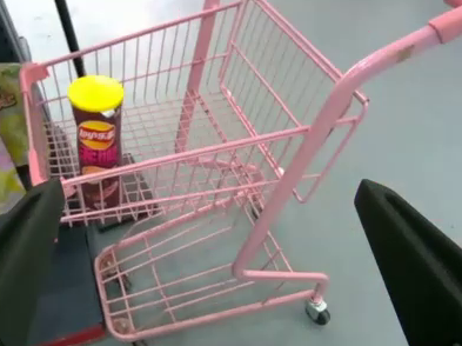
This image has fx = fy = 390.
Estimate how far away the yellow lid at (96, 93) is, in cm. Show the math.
Actual size ≈ 6.7 cm
Edges: (68, 93), (122, 93)
Size in pixels = 122 − 68 = 54 px
Distance from the camera = focal length × actual size / size in pixels = 390 × 6.7 / 54 = 48.4 cm
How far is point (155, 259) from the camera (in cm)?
123.4
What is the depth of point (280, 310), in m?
1.197
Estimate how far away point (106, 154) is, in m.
0.531
